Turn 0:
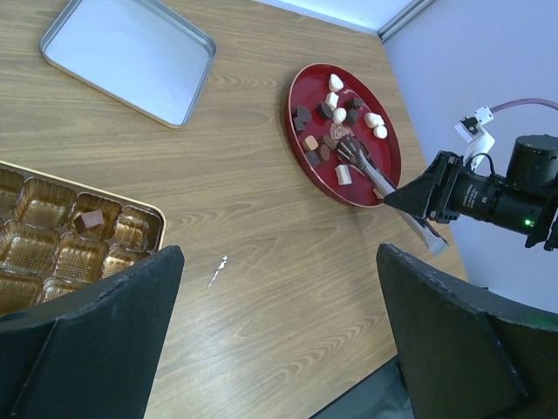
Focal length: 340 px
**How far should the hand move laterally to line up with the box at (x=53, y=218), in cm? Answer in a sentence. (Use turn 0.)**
The left/right displacement of the box at (x=53, y=218) relative to the tool tip is 22.8 cm left.

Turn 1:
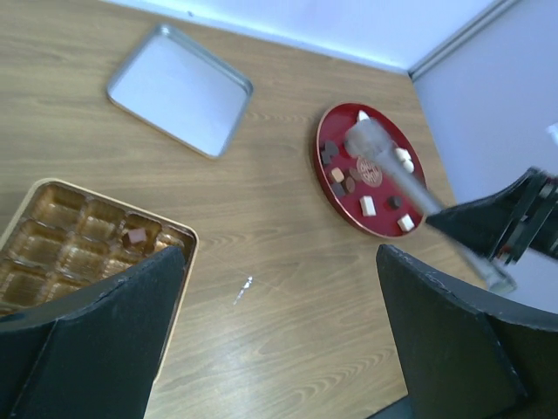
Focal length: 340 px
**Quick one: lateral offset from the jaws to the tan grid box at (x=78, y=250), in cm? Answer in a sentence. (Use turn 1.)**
With respect to the gripper tips, the lateral displacement of the tan grid box at (x=78, y=250) is 22.8 cm left.

